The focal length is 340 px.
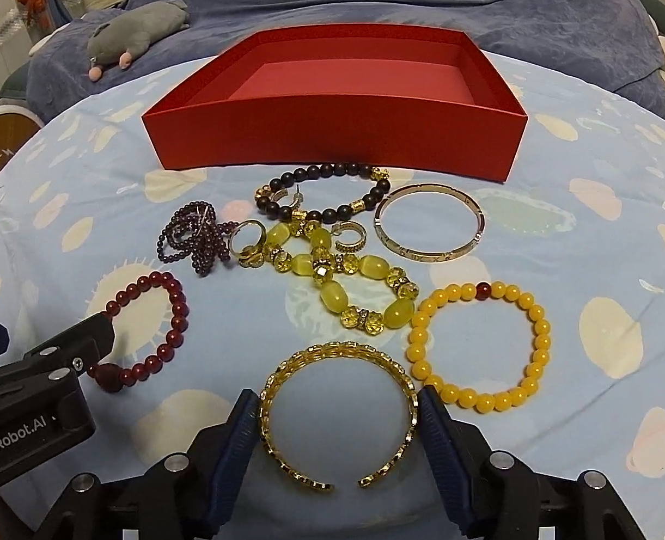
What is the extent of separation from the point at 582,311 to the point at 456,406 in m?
0.086

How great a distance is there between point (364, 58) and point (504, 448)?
403mm

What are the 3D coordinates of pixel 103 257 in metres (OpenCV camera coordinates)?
(-0.148, -0.013, 0.182)

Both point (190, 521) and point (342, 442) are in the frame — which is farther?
point (342, 442)

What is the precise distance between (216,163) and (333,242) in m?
0.113

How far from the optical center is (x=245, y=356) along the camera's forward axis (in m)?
0.135

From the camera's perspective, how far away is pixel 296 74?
326mm

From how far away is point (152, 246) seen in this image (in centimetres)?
18.1

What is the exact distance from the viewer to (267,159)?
0.692 feet

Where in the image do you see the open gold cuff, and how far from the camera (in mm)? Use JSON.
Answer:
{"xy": [338, 410], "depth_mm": 118}

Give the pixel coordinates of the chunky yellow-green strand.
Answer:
(335, 279)

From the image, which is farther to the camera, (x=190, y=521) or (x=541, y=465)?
(x=541, y=465)

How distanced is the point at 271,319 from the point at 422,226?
90mm

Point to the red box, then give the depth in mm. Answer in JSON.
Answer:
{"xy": [335, 127], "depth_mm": 185}

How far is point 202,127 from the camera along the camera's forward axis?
0.636ft

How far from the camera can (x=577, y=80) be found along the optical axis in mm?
360

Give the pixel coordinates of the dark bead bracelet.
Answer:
[325,192]

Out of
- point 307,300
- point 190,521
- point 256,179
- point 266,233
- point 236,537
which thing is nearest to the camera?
point 190,521

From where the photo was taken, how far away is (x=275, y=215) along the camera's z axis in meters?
0.184

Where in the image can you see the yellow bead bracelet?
(480, 347)

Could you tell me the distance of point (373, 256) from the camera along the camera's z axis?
0.153 metres

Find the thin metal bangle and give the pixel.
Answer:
(428, 231)

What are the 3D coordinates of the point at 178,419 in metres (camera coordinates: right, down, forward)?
(-0.064, 0.060, 0.118)
